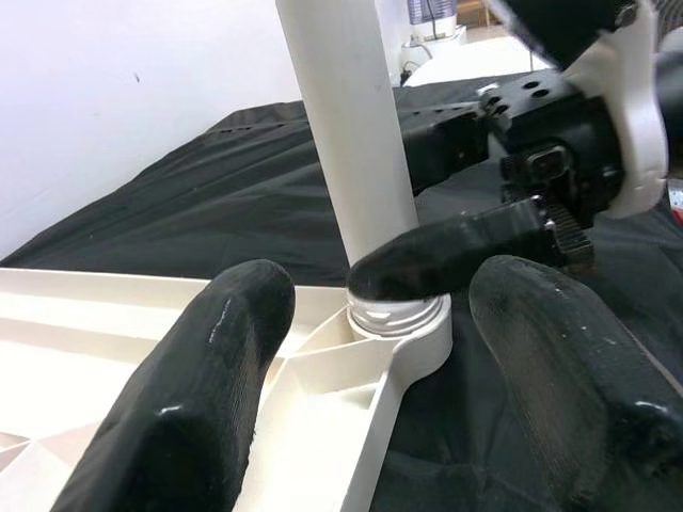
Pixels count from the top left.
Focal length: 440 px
**Question:** Could you estimate how far the spot at <471, 447> is from the camera? A rough figure will do. Say it as you would aloud.
**Answer:** Eighteen centimetres

**Question:** How far does the spot at <603, 171> sit from the spot at <554, 441>? A rough figure will do. Say it as you would aloud.
**Answer:** Eleven centimetres

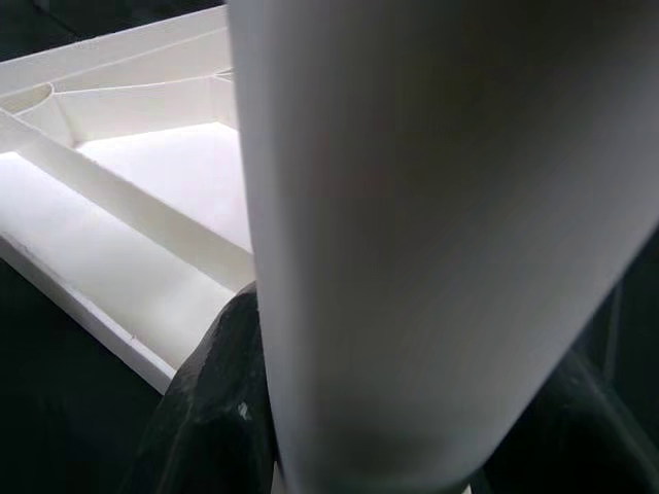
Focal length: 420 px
**Question:** Could you estimate how far the spot at <139, 291> is from the camera? A rough figure will do. Say it as you would aloud.
**Answer:** Seventeen centimetres

**Question:** How far does the spot at <608, 64> sit from the spot at <251, 366>? A rough figure will do. Say it as you would aloud.
**Answer:** Six centimetres

